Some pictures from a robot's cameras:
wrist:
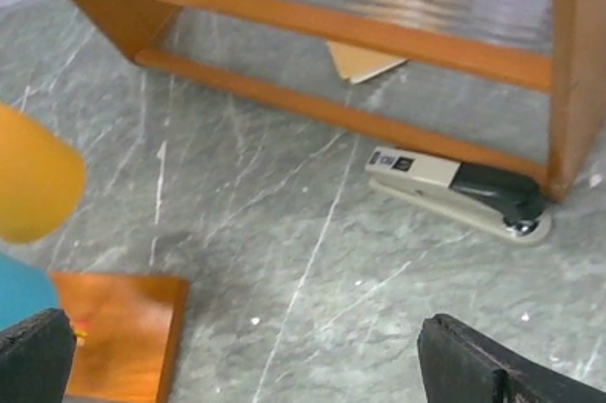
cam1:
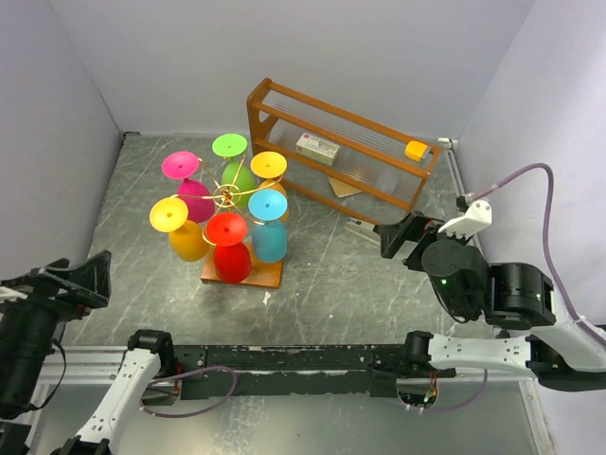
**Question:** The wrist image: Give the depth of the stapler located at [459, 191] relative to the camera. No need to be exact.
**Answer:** 0.46 m

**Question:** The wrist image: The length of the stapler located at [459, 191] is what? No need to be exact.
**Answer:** 0.15 m

